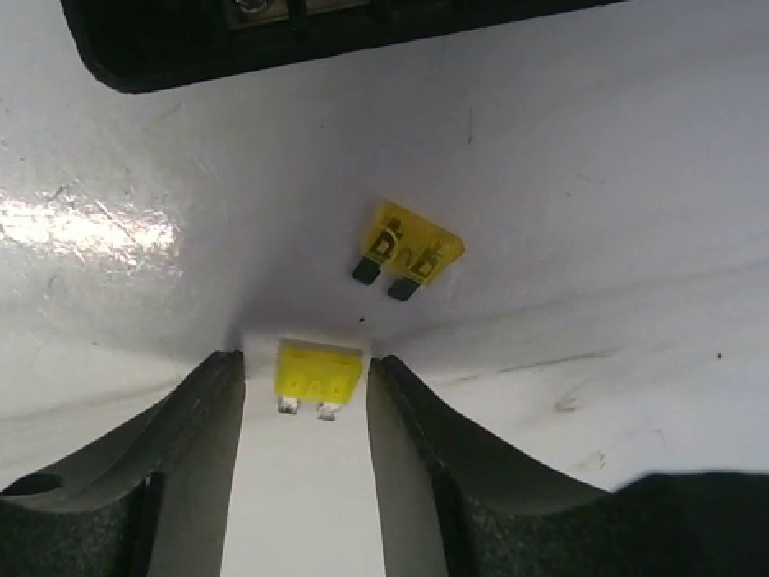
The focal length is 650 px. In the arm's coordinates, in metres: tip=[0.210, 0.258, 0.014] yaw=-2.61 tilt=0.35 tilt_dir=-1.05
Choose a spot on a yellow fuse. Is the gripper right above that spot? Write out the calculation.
Yellow fuse: pixel (314, 372)
Where the gripper would land: (292, 368)
Gap right in the image ~ 0.006 m
Gap up in the image ~ 0.000 m
Image right, in the arm's axes = (cos(yaw), sin(yaw)) = (cos(-2.61), sin(-2.61)) = (-0.862, -0.507)
Image up, in the arm's axes = (-sin(yaw), cos(yaw)) = (0.507, -0.862)
Move = gap right * image right + gap up * image up = 0.006 * (-0.862, -0.507) + 0.000 * (0.507, -0.862) = (-0.005, -0.003) m
New position = tip + move = (0.210, 0.258) + (-0.005, -0.003) = (0.205, 0.255) m
Distance to move = sqrt((-0.005)**2 + (-0.003)**2) = 0.006 m
Lined up (within 0.02 m)? 0.006 < 0.02, so yes
